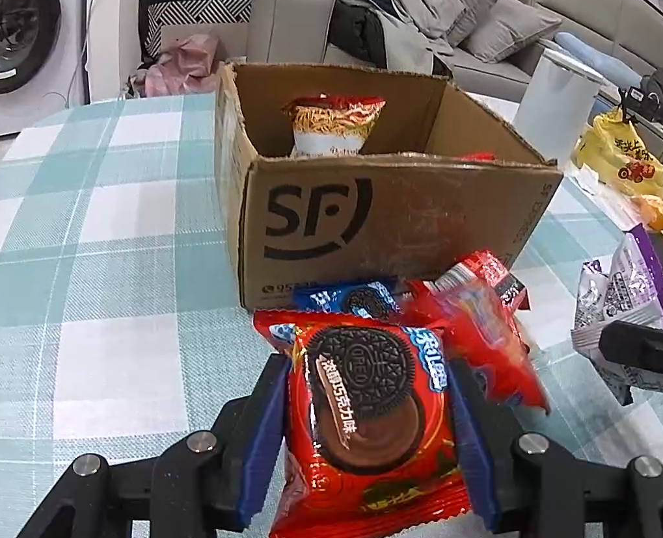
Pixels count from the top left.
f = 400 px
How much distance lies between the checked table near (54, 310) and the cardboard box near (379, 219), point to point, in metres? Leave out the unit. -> 0.256
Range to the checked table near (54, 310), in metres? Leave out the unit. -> 0.257
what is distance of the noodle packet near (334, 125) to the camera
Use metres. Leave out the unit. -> 0.345
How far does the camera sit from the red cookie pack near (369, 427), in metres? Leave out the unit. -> 0.098
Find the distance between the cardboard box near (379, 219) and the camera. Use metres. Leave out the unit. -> 0.254
